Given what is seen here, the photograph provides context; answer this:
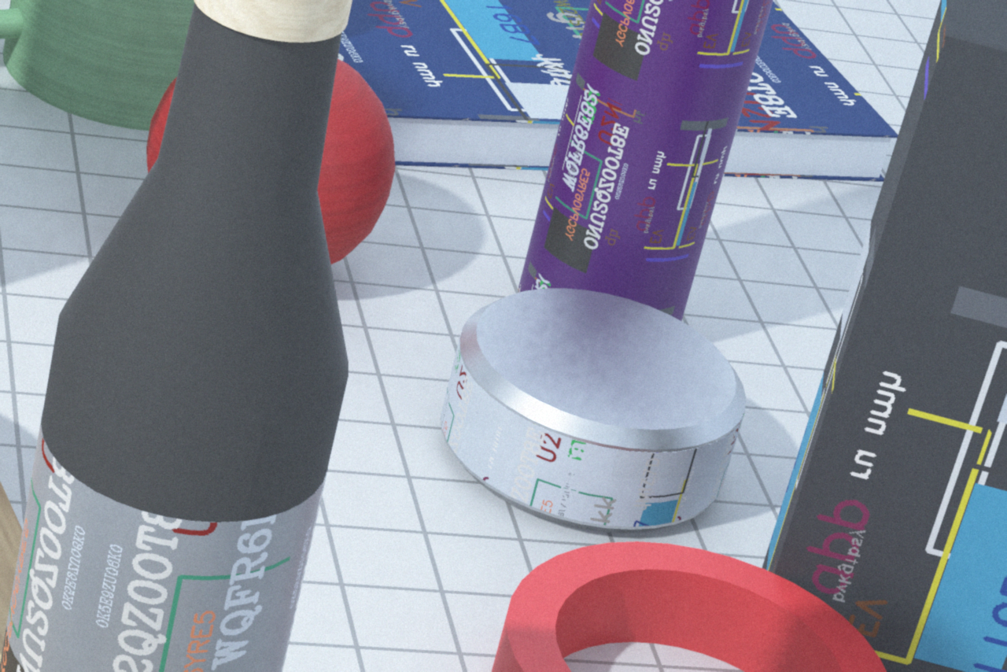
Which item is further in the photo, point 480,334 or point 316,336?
point 480,334

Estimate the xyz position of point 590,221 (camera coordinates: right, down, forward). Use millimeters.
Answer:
(27, -35, 903)

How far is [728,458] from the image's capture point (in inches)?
33.44

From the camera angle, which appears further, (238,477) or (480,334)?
(480,334)

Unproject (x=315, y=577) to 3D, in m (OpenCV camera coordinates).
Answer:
(-0.050, 0.064, 0.786)

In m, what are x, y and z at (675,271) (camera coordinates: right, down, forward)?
(0.053, -0.020, 0.915)

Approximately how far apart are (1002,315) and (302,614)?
0.20m

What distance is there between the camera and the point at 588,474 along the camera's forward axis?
822mm

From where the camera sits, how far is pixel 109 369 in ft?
1.90

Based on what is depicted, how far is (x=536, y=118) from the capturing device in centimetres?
102.1

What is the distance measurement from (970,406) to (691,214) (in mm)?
168

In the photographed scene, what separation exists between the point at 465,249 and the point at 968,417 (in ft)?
0.82

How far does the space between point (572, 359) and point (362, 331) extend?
87 millimetres

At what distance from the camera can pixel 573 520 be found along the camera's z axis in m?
0.83

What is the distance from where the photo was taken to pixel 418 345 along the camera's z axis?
90.6cm

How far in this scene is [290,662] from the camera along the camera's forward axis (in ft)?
2.46

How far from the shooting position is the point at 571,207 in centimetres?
90.6

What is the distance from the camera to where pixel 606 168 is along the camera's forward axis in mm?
894

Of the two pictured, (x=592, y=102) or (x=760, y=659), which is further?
(x=592, y=102)

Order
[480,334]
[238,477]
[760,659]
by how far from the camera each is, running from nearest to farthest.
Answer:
[238,477]
[760,659]
[480,334]

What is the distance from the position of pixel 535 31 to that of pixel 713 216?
110 millimetres

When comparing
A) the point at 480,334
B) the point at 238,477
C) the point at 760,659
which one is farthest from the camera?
the point at 480,334
